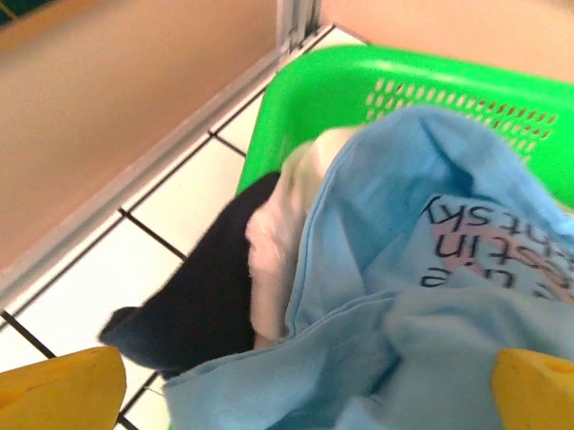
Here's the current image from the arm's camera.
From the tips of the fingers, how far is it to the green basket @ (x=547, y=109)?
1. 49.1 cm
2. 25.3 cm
2
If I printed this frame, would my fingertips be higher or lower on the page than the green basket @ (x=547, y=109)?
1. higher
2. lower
2
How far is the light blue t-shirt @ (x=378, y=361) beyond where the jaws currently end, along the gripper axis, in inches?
0.5 in.
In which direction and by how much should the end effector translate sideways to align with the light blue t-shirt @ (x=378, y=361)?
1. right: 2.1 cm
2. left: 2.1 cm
1
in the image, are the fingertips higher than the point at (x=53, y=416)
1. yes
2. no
1
